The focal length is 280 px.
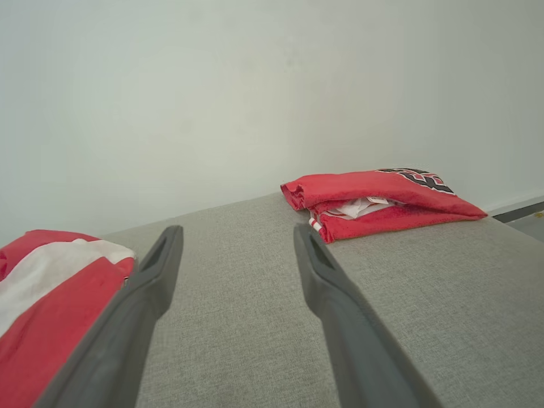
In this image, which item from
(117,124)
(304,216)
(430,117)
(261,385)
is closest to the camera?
(261,385)

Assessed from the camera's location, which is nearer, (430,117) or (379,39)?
(379,39)

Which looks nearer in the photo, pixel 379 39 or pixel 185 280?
pixel 185 280

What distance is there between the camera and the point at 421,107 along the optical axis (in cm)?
67.2

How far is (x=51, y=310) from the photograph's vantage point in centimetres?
18.4

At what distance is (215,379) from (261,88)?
1.737ft

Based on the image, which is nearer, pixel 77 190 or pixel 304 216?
pixel 304 216

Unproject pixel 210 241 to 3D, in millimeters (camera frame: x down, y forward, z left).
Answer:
(47, 344, 78)

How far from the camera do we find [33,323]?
6.86 inches

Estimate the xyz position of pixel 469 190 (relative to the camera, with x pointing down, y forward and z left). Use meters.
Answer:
(-0.035, 0.785, -0.532)

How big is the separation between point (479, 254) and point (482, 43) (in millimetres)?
611

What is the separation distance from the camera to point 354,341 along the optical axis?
0.065m

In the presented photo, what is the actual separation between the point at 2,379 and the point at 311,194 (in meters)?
0.303

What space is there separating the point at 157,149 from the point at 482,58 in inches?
29.44

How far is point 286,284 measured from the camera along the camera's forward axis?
0.259 meters

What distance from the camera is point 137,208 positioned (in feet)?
1.933

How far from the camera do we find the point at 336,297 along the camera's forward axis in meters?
0.077

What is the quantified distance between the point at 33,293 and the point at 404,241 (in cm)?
34.4

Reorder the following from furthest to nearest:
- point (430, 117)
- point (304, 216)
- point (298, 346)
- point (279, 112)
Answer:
point (430, 117) → point (279, 112) → point (304, 216) → point (298, 346)

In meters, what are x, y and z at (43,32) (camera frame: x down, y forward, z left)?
(-0.299, 0.451, 0.394)

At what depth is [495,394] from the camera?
6.36 inches

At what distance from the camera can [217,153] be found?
0.594 m

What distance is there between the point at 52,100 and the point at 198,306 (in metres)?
0.505
